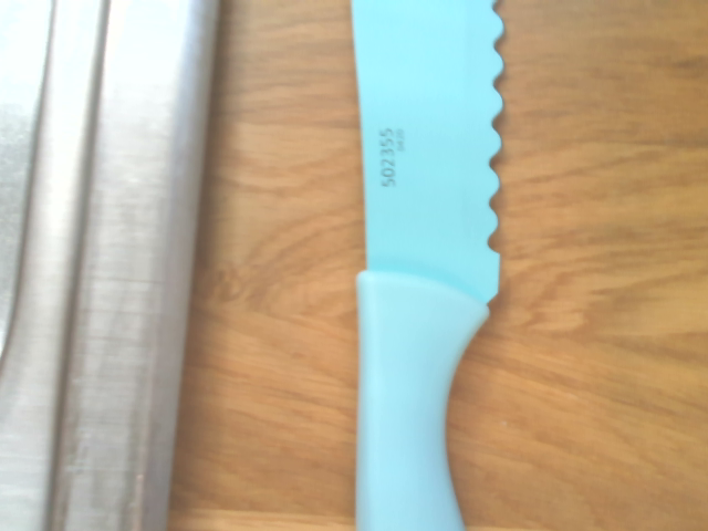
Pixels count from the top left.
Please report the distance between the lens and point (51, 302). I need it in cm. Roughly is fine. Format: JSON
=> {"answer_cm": 16}
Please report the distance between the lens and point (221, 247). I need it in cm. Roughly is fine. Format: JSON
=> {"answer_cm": 17}
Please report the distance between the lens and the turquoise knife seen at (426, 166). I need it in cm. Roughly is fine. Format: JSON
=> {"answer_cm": 17}
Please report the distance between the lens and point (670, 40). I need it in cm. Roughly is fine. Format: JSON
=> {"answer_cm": 17}
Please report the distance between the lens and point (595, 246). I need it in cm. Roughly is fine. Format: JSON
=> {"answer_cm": 17}
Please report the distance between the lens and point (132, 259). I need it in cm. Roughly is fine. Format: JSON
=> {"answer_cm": 16}
